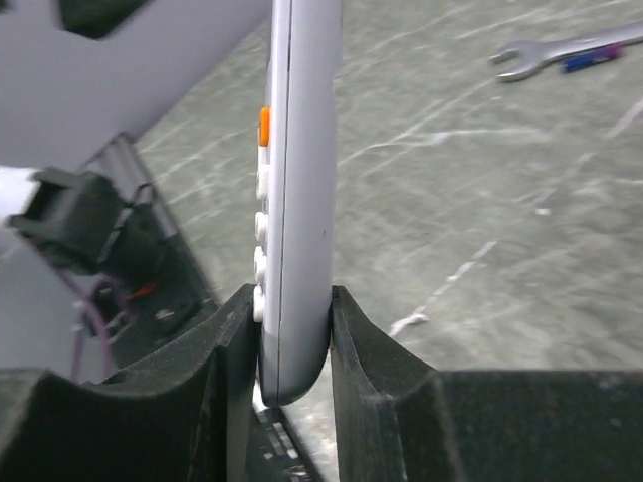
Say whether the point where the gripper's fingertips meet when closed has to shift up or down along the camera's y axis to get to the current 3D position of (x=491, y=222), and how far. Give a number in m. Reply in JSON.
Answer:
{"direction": "up", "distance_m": 0.033}

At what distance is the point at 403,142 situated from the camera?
427mm

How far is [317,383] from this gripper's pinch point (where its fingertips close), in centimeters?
22.5

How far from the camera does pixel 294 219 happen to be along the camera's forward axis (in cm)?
10.8

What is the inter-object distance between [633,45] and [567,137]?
102mm

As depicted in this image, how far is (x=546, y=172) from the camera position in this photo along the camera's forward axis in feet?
1.147

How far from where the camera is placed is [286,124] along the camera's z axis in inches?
4.19

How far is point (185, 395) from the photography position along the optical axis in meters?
0.061

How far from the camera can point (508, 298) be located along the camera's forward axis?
1.042 ft

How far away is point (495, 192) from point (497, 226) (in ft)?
0.105

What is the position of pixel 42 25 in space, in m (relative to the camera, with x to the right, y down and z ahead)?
(-0.359, -0.278, 0.545)

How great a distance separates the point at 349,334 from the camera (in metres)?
0.096

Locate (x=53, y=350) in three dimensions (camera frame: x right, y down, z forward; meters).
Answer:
(-0.318, 0.131, 0.507)

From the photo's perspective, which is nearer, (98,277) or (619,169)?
(619,169)

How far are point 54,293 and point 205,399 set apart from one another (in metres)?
0.590

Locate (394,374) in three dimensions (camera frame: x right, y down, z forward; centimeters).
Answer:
(1.2, 2.3, 7.5)

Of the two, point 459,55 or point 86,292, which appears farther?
point 86,292

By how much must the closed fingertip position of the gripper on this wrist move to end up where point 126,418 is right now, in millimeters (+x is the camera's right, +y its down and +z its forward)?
(-11, 1, -104)

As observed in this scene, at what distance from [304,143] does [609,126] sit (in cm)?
33.6

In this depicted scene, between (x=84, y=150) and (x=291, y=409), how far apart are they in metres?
0.542

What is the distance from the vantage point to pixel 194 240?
49.6cm

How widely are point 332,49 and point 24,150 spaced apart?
0.678 meters

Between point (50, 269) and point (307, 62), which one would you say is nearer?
point (307, 62)

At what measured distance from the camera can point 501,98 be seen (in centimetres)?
40.1

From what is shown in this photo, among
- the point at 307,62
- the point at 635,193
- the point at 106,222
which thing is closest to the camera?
the point at 307,62

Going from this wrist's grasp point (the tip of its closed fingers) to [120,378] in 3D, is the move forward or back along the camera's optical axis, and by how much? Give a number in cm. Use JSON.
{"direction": "back", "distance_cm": 7.8}

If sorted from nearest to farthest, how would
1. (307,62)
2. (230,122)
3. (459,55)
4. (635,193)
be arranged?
(307,62)
(635,193)
(459,55)
(230,122)
